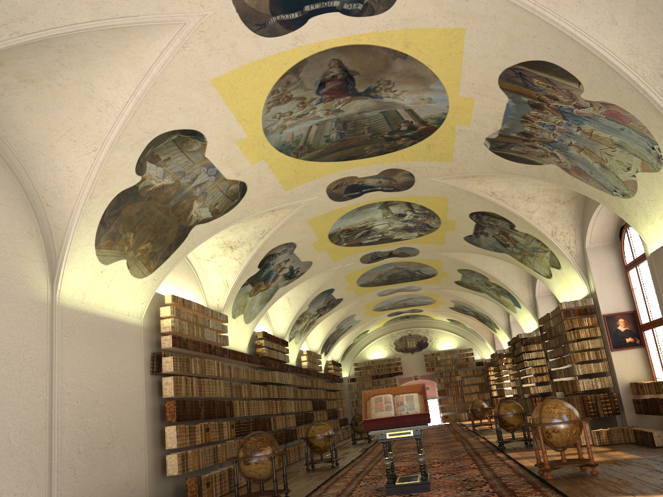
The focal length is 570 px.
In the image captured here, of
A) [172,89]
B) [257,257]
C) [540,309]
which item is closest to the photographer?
[172,89]

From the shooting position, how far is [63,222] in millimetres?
10089

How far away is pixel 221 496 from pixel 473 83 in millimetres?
10915

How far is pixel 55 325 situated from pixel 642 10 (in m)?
10.5

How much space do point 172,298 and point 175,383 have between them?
78.9 inches

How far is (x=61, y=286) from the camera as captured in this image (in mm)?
10225

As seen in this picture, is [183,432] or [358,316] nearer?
[183,432]

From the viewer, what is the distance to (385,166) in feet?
47.9

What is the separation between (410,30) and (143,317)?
852cm

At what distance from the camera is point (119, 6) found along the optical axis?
7509 mm

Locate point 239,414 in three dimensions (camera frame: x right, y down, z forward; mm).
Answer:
(-2741, 4593, 17056)

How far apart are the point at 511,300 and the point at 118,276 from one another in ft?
59.7

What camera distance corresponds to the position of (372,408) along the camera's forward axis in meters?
11.0

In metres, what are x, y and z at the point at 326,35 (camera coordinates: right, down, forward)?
(-0.08, -3.63, 9.27)

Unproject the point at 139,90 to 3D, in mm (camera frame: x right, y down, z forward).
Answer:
(-3015, -2667, 9017)

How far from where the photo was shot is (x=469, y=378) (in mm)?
39599

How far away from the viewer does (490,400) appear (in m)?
39.8

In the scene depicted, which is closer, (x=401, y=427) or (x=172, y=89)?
(x=172, y=89)

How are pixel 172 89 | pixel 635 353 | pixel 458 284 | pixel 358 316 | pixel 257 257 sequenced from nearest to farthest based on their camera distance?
pixel 172 89 → pixel 635 353 → pixel 257 257 → pixel 458 284 → pixel 358 316

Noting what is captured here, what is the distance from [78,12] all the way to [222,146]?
4.45 meters

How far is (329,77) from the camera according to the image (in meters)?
10.4

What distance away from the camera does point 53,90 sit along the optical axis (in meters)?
8.70

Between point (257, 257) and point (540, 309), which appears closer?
point (257, 257)
